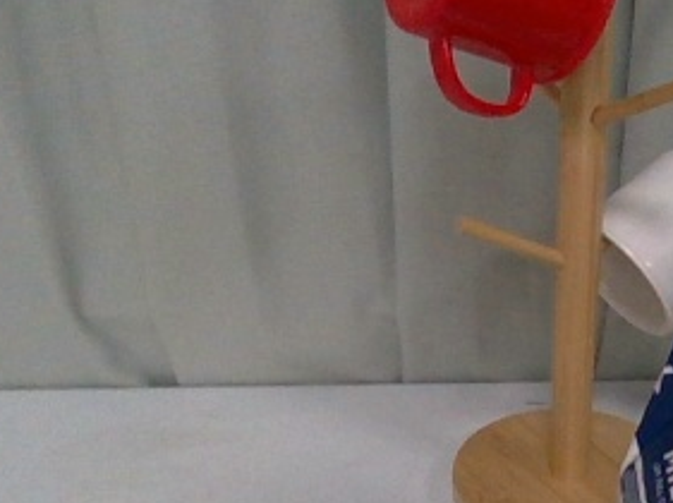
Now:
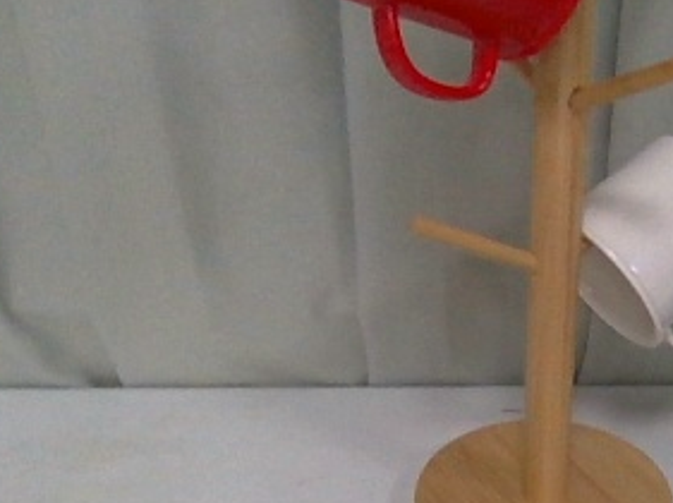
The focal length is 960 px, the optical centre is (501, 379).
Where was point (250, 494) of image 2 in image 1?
[302, 476]
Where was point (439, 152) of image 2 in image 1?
[472, 166]
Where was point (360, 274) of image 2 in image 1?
[399, 277]
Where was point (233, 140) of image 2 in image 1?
[289, 158]
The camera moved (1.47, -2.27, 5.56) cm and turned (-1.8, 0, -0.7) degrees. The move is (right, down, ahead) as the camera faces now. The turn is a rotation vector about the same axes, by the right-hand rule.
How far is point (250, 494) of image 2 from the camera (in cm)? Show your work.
Match in image 1: (302, 476)
Lens distortion: small
Corrected for the turn = (302, 476) rotated by (1.8, 0, 0.7) degrees = (302, 443)
Disparity in x = 302 - 250 = 52 px
Pixels from centre = 302 - 501 = -199 px
Depth = (focal length · move right - pixels from centre · move ahead) / disparity = (960 · 1.47 - (-199) · 5.56) / 52 = (1411.2 - (-1106.44)) / 52 = 2517.64 / 52 = 48.4 cm
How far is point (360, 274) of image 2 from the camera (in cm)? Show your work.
Match in image 1: (399, 277)
Lens distortion: small
Corrected for the turn = (399, 277) rotated by (1.8, 0, 0.7) degrees = (400, 245)
Disparity in x = 400 - 360 = 40 px
Pixels from centre = 400 - 501 = -101 px
Depth = (focal length · move right - pixels from centre · move ahead) / disparity = (960 · 1.47 - (-101) · 5.56) / 40 = (1411.2 - (-561.56)) / 40 = 1972.76 / 40 = 49.3 cm
